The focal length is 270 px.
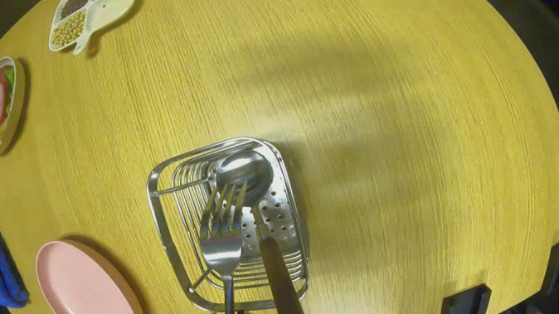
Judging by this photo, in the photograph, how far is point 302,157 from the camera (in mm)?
212

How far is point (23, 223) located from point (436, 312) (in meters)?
0.576

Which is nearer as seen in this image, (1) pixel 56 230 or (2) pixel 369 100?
(2) pixel 369 100

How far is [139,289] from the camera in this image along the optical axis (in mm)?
230

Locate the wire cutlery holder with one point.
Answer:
[167, 233]

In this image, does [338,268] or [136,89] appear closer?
[338,268]

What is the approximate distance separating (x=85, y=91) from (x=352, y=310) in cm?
39.4

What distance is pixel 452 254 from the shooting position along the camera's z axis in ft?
0.625

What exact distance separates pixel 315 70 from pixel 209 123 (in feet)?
0.341

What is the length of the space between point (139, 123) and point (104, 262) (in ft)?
0.588

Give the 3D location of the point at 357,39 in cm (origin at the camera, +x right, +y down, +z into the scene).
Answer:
(7.3, -12.4, 21.1)

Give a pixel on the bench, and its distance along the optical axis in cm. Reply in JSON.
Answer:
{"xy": [400, 108], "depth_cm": 20.3}

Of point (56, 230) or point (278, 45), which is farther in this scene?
point (56, 230)

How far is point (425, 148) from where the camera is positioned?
0.199 m

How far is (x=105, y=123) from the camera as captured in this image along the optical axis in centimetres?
23.9

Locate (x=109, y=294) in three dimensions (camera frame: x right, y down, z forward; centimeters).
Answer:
(-20.3, 18.5, 23.1)

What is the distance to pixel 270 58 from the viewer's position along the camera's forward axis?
0.220 meters

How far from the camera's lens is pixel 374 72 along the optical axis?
0.680 feet

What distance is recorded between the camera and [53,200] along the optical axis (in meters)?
0.248
